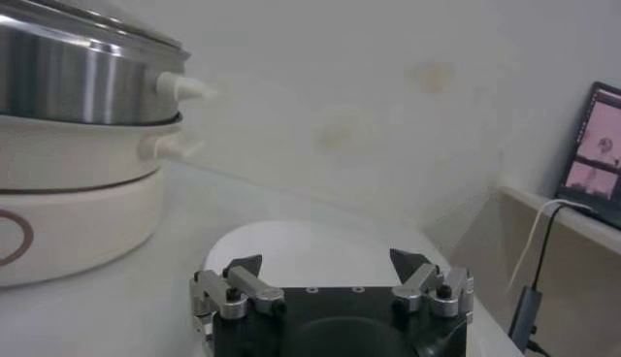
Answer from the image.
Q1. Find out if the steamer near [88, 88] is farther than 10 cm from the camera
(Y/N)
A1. Y

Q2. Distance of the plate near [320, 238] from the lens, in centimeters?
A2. 49.4 cm

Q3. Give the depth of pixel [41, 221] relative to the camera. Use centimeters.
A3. 24.7 cm

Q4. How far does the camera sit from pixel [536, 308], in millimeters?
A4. 509 mm

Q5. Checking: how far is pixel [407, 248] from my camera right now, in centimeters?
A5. 59.8 cm

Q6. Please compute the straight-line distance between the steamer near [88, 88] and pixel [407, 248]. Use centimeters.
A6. 53.4 cm

